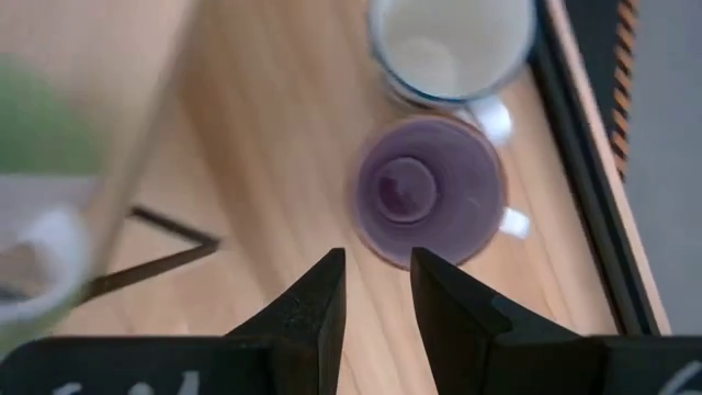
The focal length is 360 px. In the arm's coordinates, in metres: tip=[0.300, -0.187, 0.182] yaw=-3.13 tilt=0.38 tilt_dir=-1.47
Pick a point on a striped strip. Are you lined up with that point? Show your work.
Striped strip: pixel (622, 71)
Going straight down, the gripper lands at: (372, 236)
Error right in the picture ≈ 0.211 m
Error up in the picture ≈ 0.129 m
Picture right, in the arm's axes = (cos(yaw), sin(yaw)) = (cos(-3.13), sin(-3.13)) = (-1.000, -0.012)
Picture up, in the arm's axes = (-sin(yaw), cos(yaw)) = (0.012, -1.000)
Move = error right × picture right + error up × picture up = 0.211 × (-1.000, -0.012) + 0.129 × (0.012, -1.000) = (-0.209, -0.132) m
Goal = tip + move = (0.300, -0.187) + (-0.209, -0.132) = (0.091, -0.319) m
Distance to move = √((-0.209)² + (-0.132)²) = 0.247 m
Lined up (within 0.02 m)? 0.247 ≥ 0.02, so no
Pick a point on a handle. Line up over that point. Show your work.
Handle: pixel (484, 113)
Going straight down, the gripper lands at: (372, 236)
Error right in the picture ≈ 0.064 m
Error up in the picture ≈ 0.068 m
Picture right, in the arm's axes = (cos(yaw), sin(yaw)) = (cos(-3.13), sin(-3.13)) = (-1.000, -0.012)
Picture up, in the arm's axes = (-sin(yaw), cos(yaw)) = (0.012, -1.000)
Move = error right × picture right + error up × picture up = 0.064 × (-1.000, -0.012) + 0.068 × (0.012, -1.000) = (-0.063, -0.069) m
Goal = tip + move = (0.300, -0.187) + (-0.063, -0.069) = (0.237, -0.256) m
Distance to move = √((-0.063)² + (-0.069)²) = 0.093 m
Lined up before the move (within 0.02 m)? 0.093 ≥ 0.02, so no
